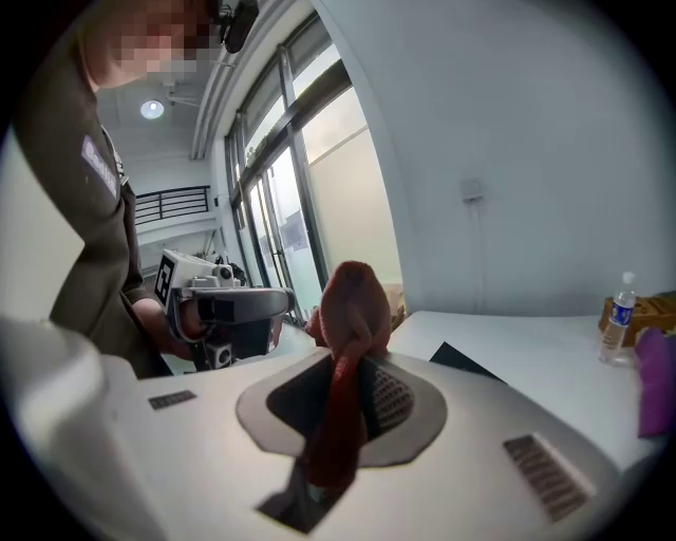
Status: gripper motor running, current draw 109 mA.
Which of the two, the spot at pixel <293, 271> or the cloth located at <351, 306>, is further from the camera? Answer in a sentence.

Out of the spot at pixel <293, 271> and the cloth located at <351, 306>, the one further from the camera is the spot at pixel <293, 271>.

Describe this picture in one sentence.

A fisheye view from a gripper shows a reddish cloth-like item held above a white table, with a person in a dark top holding another device on the left and tall windows behind.

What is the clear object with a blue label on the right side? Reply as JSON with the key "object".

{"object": "plastic bottle"}

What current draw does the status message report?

109 mA

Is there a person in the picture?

Yes, on the left.

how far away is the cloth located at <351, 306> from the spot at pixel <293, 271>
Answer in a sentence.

The estimated distance from the cloth located at <351, 306> to the spot at pixel <293, 271> is 193.8cm.

